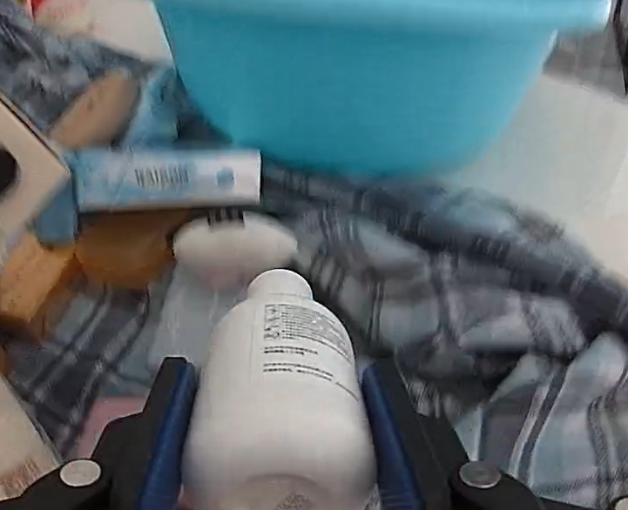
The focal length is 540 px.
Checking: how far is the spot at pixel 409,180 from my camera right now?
Roughly 27.1 cm.
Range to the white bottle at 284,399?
It's 9.5 cm away.
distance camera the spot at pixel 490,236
Estimated at 22.4 cm.
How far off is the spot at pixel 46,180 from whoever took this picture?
The depth is 16.8 cm.
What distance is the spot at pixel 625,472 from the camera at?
Maybe 15.9 cm.
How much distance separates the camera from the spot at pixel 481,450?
Approximately 16.3 cm.
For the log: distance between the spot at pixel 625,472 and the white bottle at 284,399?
The distance is about 14.5 cm.
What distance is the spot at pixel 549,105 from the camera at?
I'd estimate 37.9 cm.
